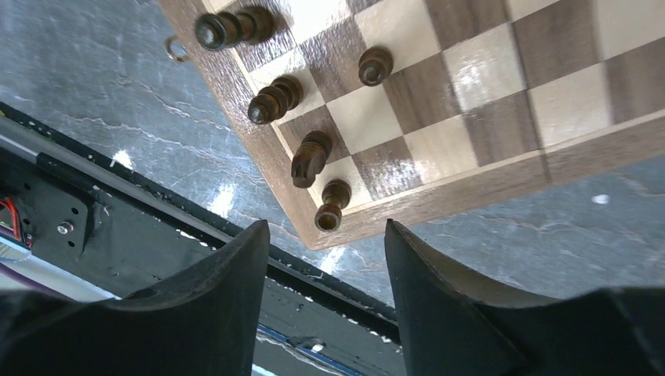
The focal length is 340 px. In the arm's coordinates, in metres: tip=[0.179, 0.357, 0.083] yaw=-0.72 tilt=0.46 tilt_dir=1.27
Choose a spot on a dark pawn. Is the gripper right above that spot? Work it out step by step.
Dark pawn: pixel (277, 98)
Where the gripper would land: (340, 191)
Error right in the picture ≈ -0.025 m
Error up in the picture ≈ 0.051 m
Picture right, in the arm's axes = (cos(yaw), sin(yaw)) = (cos(-0.72), sin(-0.72)) = (0.752, -0.659)
Picture up, in the arm's axes = (-sin(yaw), cos(yaw)) = (0.659, 0.752)
Move = error right · picture right + error up · picture up = -0.025 · (0.752, -0.659) + 0.051 · (0.659, 0.752) = (0.015, 0.055) m
New position = tip + move = (0.179, 0.357) + (0.015, 0.055) = (0.194, 0.412) m
Distance to move = √(0.015² + 0.055²) = 0.057 m
Lined up (within 0.02 m)? 0.057 ≥ 0.02, so no
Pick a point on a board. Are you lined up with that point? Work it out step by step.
Board: pixel (516, 106)
Where the gripper would land: (340, 191)
Error right in the picture ≈ 0.081 m
Error up in the picture ≈ 0.046 m
Picture right, in the arm's axes = (cos(yaw), sin(yaw)) = (cos(-0.72), sin(-0.72)) = (0.752, -0.659)
Picture up, in the arm's axes = (-sin(yaw), cos(yaw)) = (0.659, 0.752)
Move = error right · picture right + error up · picture up = 0.081 · (0.752, -0.659) + 0.046 · (0.659, 0.752) = (0.091, -0.019) m
New position = tip + move = (0.179, 0.357) + (0.091, -0.019) = (0.270, 0.338) m
Distance to move = √(0.091² + (-0.019)²) = 0.093 m
Lined up (within 0.02 m)? 0.093 ≥ 0.02, so no
